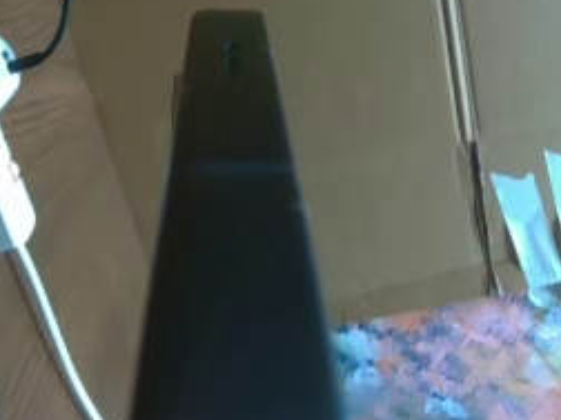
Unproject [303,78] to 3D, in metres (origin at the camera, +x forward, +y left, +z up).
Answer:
(0.893, -0.027, 0.159)

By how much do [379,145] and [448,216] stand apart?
0.444 ft

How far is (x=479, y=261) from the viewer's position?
98.5cm

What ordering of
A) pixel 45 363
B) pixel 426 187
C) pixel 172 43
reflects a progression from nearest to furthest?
pixel 45 363 < pixel 172 43 < pixel 426 187

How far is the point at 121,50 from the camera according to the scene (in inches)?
34.48

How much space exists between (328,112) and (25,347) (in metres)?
0.50

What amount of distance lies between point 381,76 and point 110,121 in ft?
1.11

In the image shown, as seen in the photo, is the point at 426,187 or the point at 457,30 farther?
the point at 426,187

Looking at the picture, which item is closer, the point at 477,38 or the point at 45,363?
the point at 45,363

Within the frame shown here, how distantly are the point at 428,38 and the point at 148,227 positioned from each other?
1.377 feet

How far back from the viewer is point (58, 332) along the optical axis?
0.59m

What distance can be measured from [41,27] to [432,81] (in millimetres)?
459

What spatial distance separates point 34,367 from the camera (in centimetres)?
54.6

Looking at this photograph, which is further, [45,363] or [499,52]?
[499,52]

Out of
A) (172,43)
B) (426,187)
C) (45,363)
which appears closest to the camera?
(45,363)

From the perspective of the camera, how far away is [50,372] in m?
0.57

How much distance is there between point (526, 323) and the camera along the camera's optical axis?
102.4cm

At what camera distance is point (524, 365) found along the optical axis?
105.1 centimetres

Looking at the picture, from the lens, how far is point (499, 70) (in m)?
0.90

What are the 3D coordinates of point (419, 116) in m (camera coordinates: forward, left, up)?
(0.913, -0.170, 0.114)

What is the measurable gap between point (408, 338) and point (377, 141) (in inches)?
11.58

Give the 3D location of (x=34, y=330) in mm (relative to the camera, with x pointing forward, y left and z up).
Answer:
(562, 197, -96)

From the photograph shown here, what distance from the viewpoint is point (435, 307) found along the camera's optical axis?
1.01m
